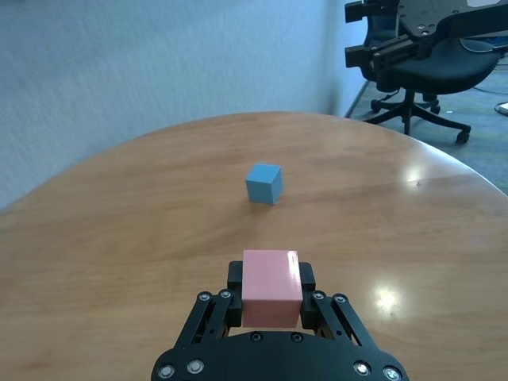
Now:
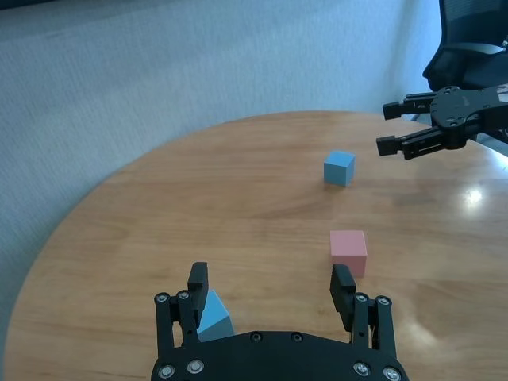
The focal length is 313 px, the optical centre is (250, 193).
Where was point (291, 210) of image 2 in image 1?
[211, 244]
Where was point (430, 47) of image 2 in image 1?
[359, 35]
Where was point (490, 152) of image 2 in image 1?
[424, 147]
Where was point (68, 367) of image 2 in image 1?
out of view
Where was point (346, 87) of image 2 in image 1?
[280, 82]
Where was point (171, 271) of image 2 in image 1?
[53, 353]
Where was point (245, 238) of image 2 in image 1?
[153, 290]
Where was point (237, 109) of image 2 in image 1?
[157, 117]
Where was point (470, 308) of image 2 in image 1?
[421, 356]
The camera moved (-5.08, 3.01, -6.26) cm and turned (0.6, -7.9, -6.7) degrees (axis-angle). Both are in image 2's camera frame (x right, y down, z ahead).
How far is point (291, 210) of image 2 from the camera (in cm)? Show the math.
Same point in image 1: (211, 244)
Lens distortion: small
With the camera's turn undone = (211, 244) rotated by (-0.6, 7.9, 6.7) degrees = (248, 245)
Disparity in x = 248 − 291 = -43 px
Pixels from centre = 248 − 250 = -2 px
Depth = (focal length × move right − pixels from centre × move ahead) ÷ disparity = (313 × (-5.08) − (-2) × (-6.26)) ÷ (-43) = (-1590.04 − 12.52) ÷ (-43) = -1602.56 ÷ (-43) = 37.3 cm
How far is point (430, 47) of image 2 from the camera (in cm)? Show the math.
Same point in image 1: (359, 35)
Lens distortion: small
With the camera's turn undone = (359, 35) rotated by (-0.6, 7.9, 6.7) degrees = (428, 46)
Disparity in x = 428 − 430 = -2 px, too small to triangulate
Depth by eye ≈ 187.6 cm
